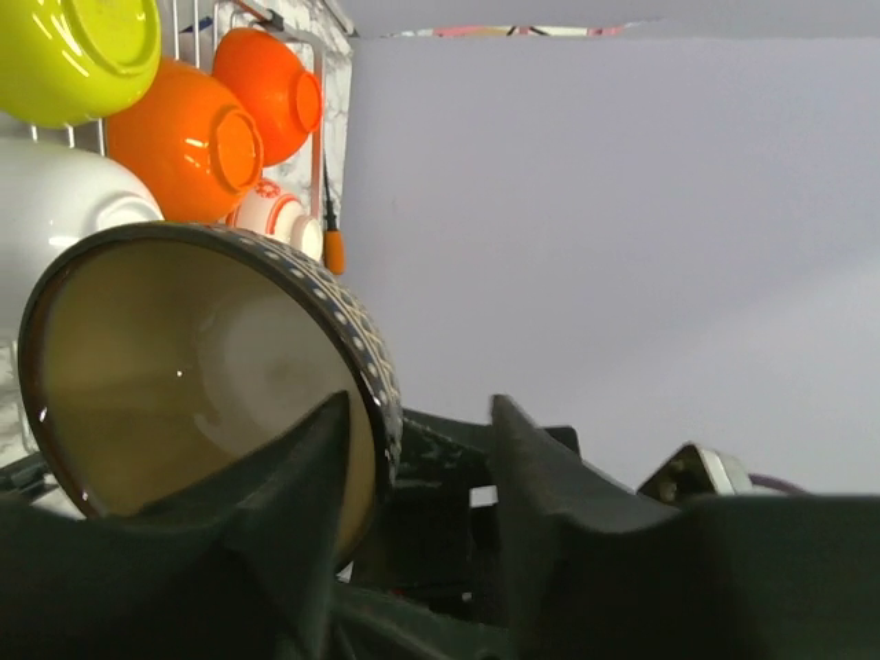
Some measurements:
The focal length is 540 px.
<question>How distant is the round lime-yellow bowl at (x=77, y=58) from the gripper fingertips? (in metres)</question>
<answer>0.244 metres.</answer>
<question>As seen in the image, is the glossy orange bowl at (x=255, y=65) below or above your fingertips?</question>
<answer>Above.</answer>
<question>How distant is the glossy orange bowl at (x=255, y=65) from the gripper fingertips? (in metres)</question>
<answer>0.381 metres.</answer>
